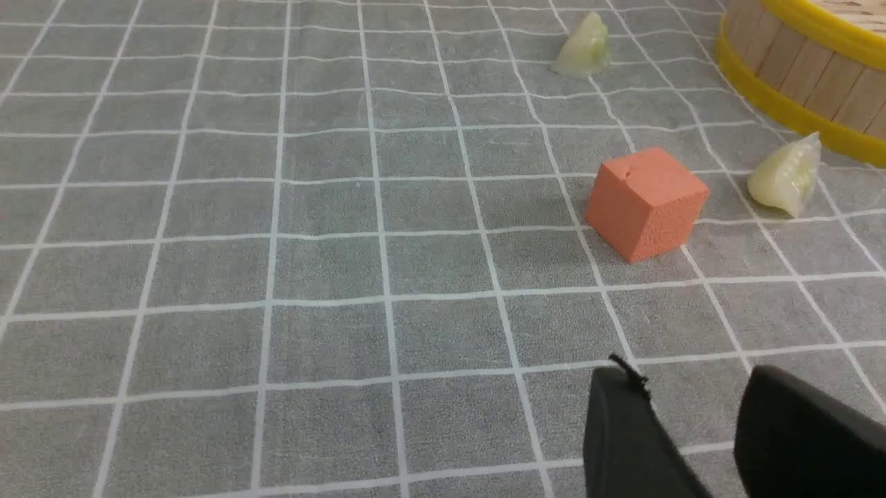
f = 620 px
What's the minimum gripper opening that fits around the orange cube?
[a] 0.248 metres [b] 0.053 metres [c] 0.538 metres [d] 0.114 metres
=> b
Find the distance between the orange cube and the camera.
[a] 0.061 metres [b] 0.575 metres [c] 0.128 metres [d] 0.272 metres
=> d
